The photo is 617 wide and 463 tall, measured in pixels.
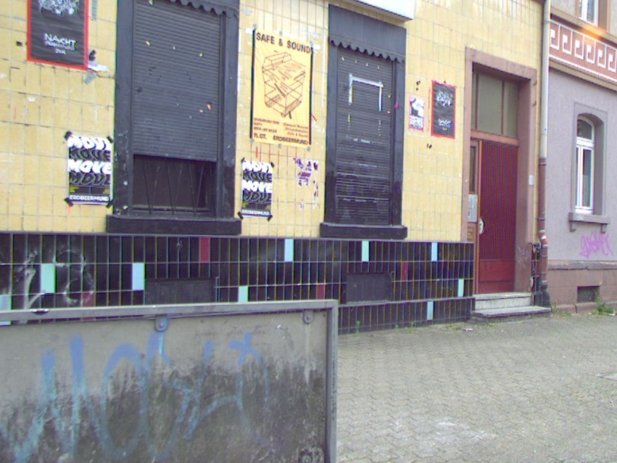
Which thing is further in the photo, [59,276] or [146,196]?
[146,196]

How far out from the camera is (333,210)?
8712 mm

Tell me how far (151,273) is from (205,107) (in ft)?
5.91

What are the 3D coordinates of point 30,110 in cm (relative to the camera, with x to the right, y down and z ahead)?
(-241, -101, 637)

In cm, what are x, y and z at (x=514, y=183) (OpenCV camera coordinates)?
(337, -75, 1167)

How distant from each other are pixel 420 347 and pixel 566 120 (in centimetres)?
618

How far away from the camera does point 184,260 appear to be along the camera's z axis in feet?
23.8

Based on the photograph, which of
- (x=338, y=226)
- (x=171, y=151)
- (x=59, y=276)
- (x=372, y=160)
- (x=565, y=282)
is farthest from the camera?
(x=565, y=282)

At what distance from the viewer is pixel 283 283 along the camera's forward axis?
26.4ft

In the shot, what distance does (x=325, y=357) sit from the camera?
23.3 feet

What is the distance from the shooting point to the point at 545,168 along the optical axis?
11770 millimetres

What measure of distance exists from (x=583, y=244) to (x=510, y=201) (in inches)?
84.7

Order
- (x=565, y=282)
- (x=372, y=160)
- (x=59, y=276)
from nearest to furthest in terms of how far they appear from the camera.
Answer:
1. (x=59, y=276)
2. (x=372, y=160)
3. (x=565, y=282)

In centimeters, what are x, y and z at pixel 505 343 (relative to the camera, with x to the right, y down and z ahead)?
(240, 131, 862)

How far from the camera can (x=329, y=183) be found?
877 centimetres

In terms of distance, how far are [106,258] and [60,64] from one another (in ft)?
5.62

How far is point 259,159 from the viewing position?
26.2ft

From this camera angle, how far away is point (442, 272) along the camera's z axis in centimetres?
1002

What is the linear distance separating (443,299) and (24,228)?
5735mm

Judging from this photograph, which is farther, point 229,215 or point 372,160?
point 372,160

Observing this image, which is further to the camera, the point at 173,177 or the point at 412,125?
the point at 412,125

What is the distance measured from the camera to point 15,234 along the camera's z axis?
617 cm

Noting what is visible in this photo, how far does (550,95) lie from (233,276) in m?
7.01
